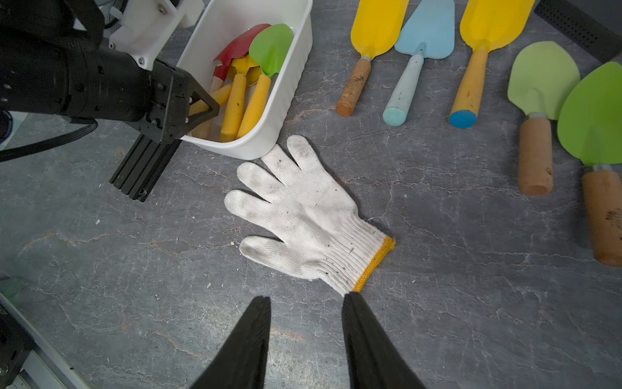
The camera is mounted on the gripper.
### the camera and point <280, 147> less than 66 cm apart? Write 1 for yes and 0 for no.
1

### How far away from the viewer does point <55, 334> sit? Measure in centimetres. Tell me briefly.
From the viewpoint of this photo, point <55, 334> is 30.3 cm away.

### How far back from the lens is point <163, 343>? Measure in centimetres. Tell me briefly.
The z-distance from the camera to point <163, 343> is 26.7 cm.

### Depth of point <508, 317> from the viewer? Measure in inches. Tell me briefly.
Looking through the camera, point <508, 317> is about 8.1 in away.

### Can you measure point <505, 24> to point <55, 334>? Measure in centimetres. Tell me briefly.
Point <55, 334> lies at a distance from point <505, 24> of about 71.4 cm.

